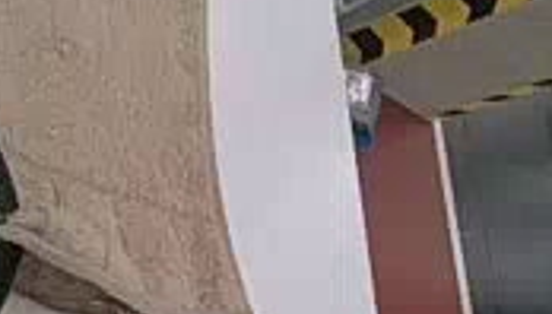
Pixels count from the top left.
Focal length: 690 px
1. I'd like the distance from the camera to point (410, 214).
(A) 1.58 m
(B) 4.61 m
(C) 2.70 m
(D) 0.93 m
(C)
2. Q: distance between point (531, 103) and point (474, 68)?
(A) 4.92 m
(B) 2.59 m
(B)
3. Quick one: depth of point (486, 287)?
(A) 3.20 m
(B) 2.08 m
(A)
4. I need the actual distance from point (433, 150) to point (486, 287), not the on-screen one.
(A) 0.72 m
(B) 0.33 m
(A)
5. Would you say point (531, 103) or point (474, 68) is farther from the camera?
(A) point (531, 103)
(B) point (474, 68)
(A)
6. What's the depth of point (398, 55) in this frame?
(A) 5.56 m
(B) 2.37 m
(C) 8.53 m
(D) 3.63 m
(B)
